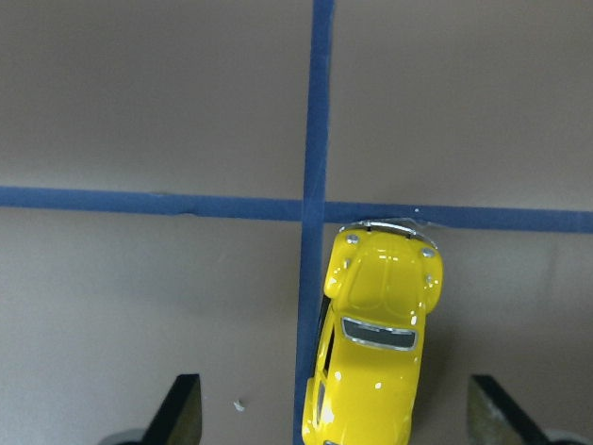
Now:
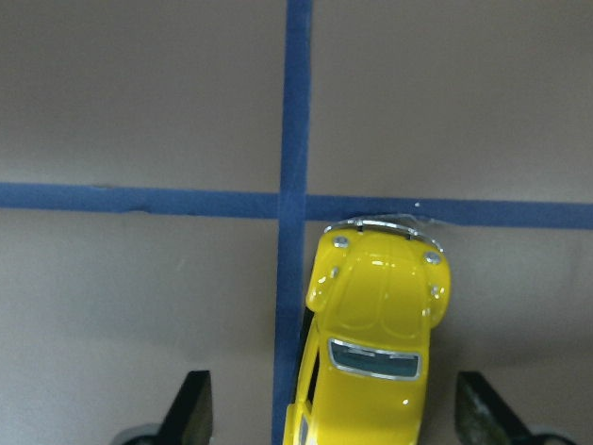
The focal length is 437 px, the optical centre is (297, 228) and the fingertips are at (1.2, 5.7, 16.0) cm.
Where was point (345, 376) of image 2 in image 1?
[354, 346]
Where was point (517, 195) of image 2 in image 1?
[501, 203]
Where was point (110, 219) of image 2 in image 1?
[165, 220]
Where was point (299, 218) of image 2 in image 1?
[319, 220]
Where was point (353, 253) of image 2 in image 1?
[362, 248]
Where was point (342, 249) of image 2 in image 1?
[353, 245]
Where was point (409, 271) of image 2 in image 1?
[408, 263]
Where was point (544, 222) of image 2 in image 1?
[525, 226]
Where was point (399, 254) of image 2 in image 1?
[400, 249]
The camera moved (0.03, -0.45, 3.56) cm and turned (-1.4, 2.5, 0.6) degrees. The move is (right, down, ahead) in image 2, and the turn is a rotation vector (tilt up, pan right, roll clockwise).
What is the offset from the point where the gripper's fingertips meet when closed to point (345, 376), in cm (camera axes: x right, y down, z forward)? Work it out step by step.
Match in image 1: (354, 346)
Lens distortion: small
With the camera's turn undone = (354, 346) rotated by (1.4, -2.5, -0.6) degrees = (336, 334)
Disparity in y = 334 − 376 = -42 px
Pixels from centre = 334 − 228 = 106 px
Depth = (focal length × move down − pixels from centre × move ahead) / disparity = (437 × (-0.45) − 106 × 3.56) / (-42) = (-196.65 − 377.36) / (-42) = -574.01 / (-42) = 13.7 cm
Right of the camera = (x − centre x) × depth / focal length = (345 − 297) × 13.7 / 437 = 1.5 cm
Down from the camera = (y − centre y) × depth / focal length = (376 − 228) × 13.7 / 437 = 4.6 cm
From the fingertips = (right, down, depth) − fingertips = (1.5, 4.6, 13.7) − (1.2, 5.7, 16.0) = (0.3, -1.1, -2.3) cm
Is that point where the fingertips would close? maybe
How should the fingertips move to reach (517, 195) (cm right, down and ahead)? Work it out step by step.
Match in image 1: (501, 203)
Lens distortion: small
With the camera's turn undone = (501, 203) rotated by (1.4, -2.5, -0.6) degrees = (478, 191)
Disparity in x = 478 − 517 = -39 px
Pixels from centre = 478 − 297 = 181 px
Depth = (focal length × move right − pixels from centre × move ahead) / disparity = (437 × 0.03 − 181 × 3.56) / (-39) = (13.11 − 644.36) / (-39) = -631.25 / (-39) = 16.2 cm
Right of the camera = (x − centre x) × depth / focal length = (517 − 297) × 16.2 / 437 = 8.2 cm
Down from the camera = (y − centre y) × depth / focal length = (195 − 228) × 16.2 / 437 = -1.2 cm
From the fingertips = (right, down, depth) − fingertips = (8.2, -1.2, 16.2) − (1.2, 5.7, 16.0) = (7.0, -6.9, 0.2) cm
Is that point where the fingertips would close? no
